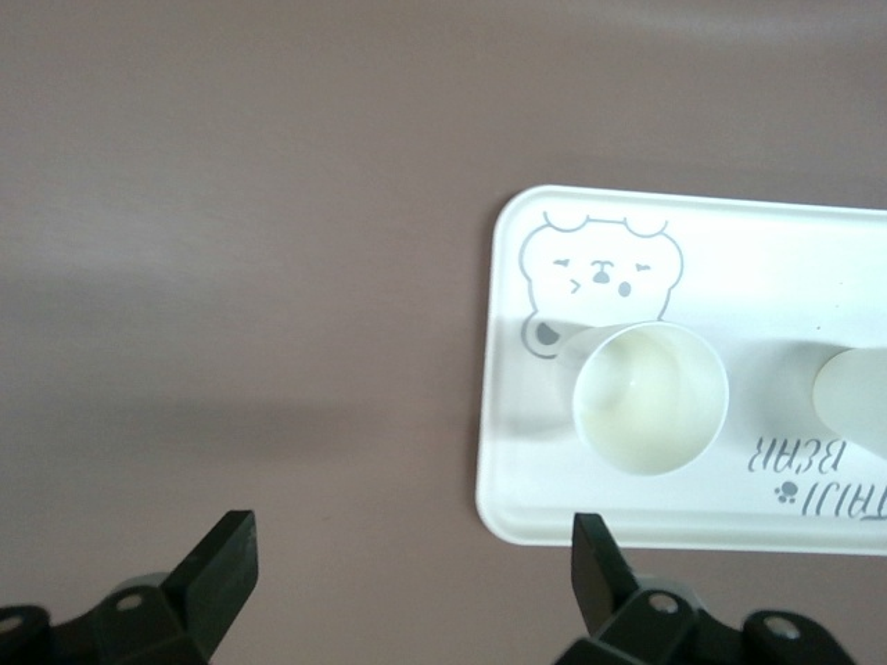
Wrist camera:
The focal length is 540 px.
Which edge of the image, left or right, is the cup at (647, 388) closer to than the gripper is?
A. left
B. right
B
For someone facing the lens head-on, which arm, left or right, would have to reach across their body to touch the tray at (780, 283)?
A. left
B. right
B
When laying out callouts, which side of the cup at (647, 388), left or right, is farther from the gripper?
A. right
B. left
A
